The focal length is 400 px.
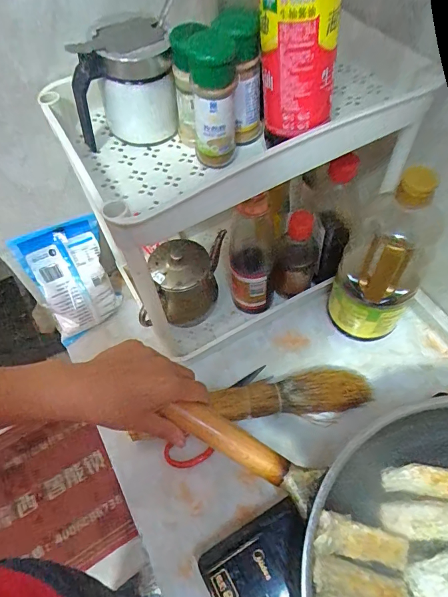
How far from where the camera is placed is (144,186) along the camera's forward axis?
0.389m

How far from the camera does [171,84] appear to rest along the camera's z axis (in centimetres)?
37.4

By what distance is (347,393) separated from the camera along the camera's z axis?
489mm

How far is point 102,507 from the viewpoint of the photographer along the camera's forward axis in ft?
3.699

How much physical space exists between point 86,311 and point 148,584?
0.781 m

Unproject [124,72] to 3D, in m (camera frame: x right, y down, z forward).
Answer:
(-0.088, -0.199, 0.355)

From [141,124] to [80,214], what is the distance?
0.199 meters

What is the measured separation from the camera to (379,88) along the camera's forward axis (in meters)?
0.428

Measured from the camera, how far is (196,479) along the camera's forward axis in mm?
487

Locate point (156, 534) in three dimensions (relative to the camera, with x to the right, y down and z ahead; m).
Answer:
(-0.080, 0.281, 0.466)

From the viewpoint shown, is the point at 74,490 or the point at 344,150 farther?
the point at 74,490

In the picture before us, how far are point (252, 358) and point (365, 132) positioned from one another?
12.69 inches

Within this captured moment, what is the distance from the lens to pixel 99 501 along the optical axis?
3.719 ft

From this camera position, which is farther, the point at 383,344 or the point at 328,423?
the point at 383,344

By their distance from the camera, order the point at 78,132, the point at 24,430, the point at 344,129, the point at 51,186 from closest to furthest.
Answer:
the point at 344,129, the point at 78,132, the point at 51,186, the point at 24,430

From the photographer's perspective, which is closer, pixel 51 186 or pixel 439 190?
pixel 439 190

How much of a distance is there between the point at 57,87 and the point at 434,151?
0.407 metres

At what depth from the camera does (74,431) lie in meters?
1.238

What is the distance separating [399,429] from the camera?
38.6 cm

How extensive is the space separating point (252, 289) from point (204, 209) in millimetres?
219

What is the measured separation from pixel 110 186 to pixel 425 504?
444mm

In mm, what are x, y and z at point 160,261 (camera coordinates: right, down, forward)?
(-83, -48, 523)

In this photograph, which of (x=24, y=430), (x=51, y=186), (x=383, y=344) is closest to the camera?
(x=51, y=186)
